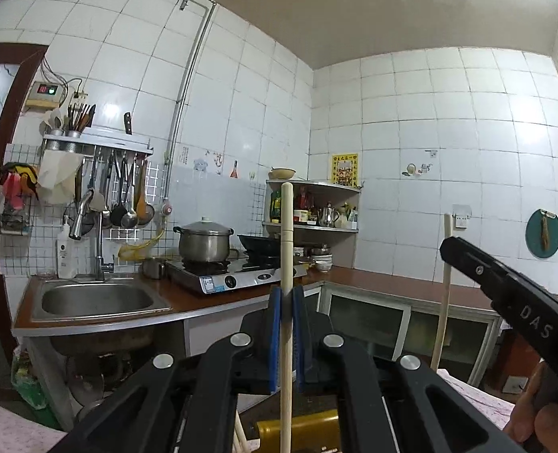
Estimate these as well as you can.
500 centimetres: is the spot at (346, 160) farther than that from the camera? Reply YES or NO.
NO

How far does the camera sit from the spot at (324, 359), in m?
0.070 metres

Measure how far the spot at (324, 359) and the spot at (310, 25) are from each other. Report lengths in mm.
2275 millimetres

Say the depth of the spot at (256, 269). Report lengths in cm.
119.2 centimetres

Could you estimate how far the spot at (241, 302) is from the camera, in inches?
37.5 inches

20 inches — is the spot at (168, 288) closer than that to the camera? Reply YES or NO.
NO

